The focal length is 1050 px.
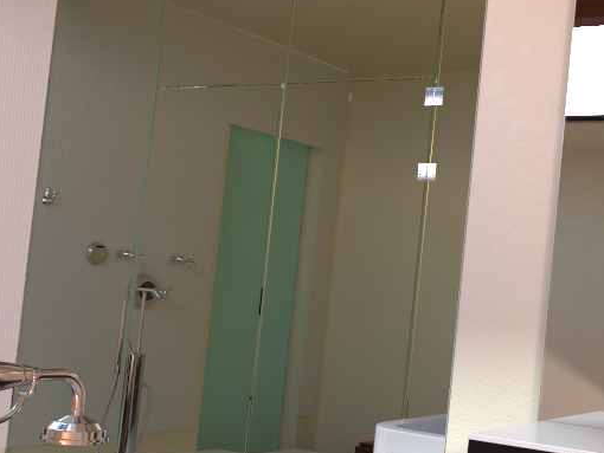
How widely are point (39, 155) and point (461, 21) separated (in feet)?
7.13

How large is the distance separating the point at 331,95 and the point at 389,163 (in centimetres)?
39

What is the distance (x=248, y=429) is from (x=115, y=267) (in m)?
0.97

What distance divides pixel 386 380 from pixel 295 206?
2.55ft

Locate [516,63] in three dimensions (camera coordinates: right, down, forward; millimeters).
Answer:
(504, -384, 2437)

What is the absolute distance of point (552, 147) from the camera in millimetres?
2353

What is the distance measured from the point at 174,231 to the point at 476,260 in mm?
2189

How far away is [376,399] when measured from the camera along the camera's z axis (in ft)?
12.4

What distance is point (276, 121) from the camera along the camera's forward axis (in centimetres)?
417

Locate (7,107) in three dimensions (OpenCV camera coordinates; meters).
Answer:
(-1.29, -0.52, 4.81)

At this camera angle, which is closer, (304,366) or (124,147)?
(304,366)

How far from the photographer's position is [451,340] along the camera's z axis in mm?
3609

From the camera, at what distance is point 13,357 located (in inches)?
192

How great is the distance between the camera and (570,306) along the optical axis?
2.27 meters

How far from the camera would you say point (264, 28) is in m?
4.27

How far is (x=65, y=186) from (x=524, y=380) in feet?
9.78

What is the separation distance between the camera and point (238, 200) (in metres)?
4.23

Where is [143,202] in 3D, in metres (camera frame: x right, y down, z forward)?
(-0.66, -0.10, 4.54)

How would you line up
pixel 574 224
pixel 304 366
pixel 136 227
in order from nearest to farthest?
pixel 574 224 → pixel 304 366 → pixel 136 227

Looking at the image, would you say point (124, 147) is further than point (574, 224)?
Yes

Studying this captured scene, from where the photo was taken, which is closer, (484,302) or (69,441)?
(69,441)

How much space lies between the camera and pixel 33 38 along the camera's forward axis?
4918mm

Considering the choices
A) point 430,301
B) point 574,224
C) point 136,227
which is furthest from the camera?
point 136,227
